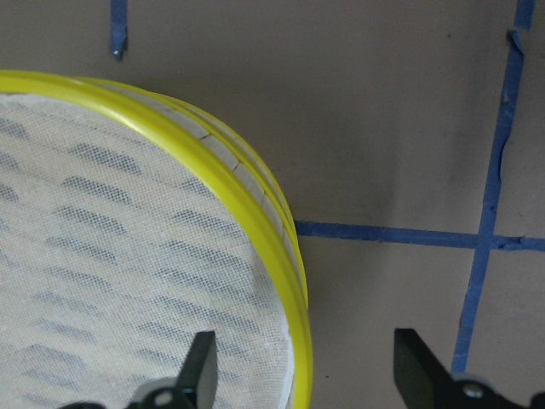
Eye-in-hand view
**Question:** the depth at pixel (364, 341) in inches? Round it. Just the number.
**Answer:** 11

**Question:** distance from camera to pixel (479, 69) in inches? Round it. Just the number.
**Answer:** 9

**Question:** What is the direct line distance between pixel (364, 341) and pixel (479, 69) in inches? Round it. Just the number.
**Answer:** 8

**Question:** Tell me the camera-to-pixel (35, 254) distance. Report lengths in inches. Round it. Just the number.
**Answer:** 7

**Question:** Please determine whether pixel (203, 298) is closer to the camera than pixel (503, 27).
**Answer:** yes

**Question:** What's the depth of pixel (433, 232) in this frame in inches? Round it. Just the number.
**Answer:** 10

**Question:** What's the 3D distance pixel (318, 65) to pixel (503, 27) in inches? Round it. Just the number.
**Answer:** 4

